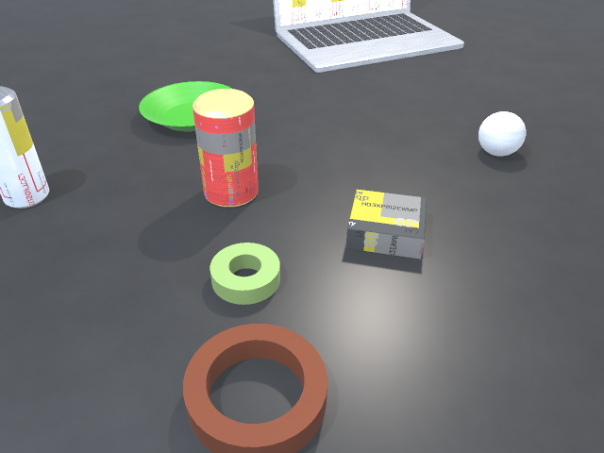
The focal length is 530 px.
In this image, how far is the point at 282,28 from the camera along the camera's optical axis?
1.06m

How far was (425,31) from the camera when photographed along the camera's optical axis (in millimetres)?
1055

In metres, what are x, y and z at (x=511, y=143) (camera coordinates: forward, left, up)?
(0.679, -0.262, 0.103)

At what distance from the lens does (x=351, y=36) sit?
1.03m

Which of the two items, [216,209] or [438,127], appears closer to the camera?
[216,209]

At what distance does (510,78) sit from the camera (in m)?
0.91

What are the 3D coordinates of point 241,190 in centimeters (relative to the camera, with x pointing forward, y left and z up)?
(60.6, 7.0, 4.2)

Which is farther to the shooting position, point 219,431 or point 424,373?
point 424,373

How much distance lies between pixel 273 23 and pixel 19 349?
35.09 inches

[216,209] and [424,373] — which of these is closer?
[424,373]

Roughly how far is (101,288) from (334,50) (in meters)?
0.65

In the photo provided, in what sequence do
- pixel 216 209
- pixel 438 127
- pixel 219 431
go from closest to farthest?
pixel 219 431 < pixel 216 209 < pixel 438 127

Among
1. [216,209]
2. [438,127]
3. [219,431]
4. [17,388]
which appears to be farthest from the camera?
[438,127]

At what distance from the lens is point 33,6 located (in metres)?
1.25

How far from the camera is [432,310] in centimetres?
49.9

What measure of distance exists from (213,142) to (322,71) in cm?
42.5

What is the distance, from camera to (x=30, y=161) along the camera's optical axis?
0.59 meters

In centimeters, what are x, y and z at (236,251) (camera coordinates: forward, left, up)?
(53.2, 6.6, -2.5)

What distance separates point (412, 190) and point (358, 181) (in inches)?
2.63

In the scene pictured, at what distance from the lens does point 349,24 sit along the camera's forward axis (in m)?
1.09

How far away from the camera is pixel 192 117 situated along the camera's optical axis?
2.590 ft

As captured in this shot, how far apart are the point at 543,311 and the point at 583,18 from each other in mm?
906

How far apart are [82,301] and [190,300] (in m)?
0.10
